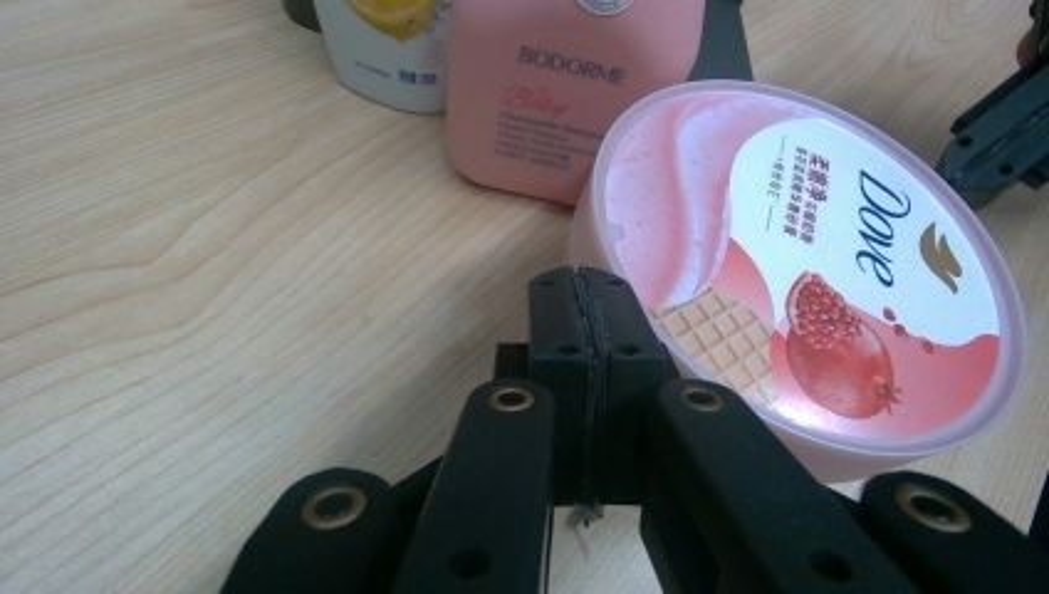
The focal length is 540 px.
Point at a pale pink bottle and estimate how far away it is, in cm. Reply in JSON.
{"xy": [555, 60], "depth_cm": 14.4}
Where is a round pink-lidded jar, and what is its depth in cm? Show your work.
Pixel: (810, 263)
Endpoints: (616, 122), (995, 417)
Apparent span = √((995 - 616)² + (417 - 122)²) = 480 px
Actual span ≈ 9.3 cm
Distance = focal length × actual span / apparent span = 540 × 9.3 / 480 = 10.5 cm
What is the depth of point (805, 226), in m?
0.114
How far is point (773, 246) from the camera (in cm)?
11.3
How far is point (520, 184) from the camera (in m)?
0.186
